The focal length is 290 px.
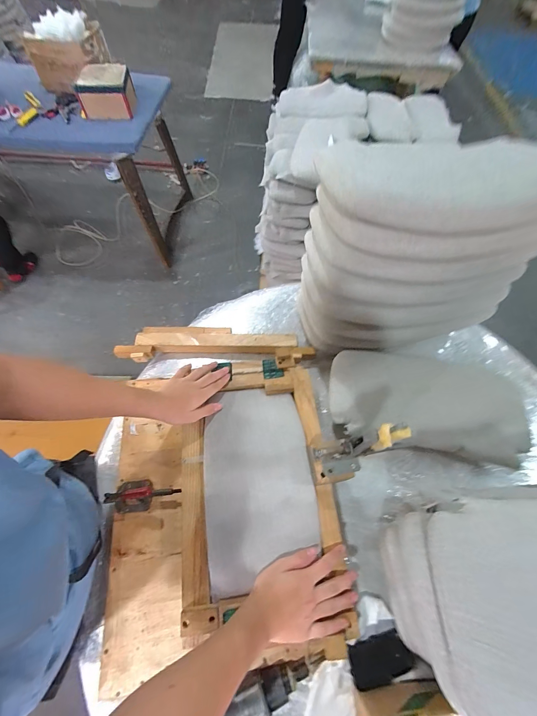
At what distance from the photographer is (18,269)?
1.919m

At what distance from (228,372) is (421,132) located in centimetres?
161.9

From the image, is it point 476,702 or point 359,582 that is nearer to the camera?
point 476,702

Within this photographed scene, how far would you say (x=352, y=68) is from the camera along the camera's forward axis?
1.767 metres

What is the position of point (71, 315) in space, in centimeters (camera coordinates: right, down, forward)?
(-123.7, -26.5, 182.2)

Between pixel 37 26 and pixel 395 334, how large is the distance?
2665 millimetres

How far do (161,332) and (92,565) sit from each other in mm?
490

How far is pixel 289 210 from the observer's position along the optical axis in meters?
1.198

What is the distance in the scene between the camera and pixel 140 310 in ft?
5.948

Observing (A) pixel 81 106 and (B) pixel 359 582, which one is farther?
(A) pixel 81 106

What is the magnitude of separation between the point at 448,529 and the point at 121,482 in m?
0.572

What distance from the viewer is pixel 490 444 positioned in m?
0.631

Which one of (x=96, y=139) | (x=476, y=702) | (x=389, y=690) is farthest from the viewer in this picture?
(x=96, y=139)

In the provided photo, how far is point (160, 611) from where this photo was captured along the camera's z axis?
0.500 meters

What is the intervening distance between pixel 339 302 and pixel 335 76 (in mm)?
2074

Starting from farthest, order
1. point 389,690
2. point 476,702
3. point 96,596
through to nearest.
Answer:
point 96,596, point 389,690, point 476,702

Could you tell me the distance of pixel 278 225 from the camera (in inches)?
50.25

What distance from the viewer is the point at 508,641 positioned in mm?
255

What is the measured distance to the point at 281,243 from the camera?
135.4 cm

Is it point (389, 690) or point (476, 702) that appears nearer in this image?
point (476, 702)

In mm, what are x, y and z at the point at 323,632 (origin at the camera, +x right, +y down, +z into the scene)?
(85, 424, 447)

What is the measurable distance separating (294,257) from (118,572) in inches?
52.79

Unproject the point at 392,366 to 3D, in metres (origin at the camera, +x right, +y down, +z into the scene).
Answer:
(0.294, 0.020, 0.686)
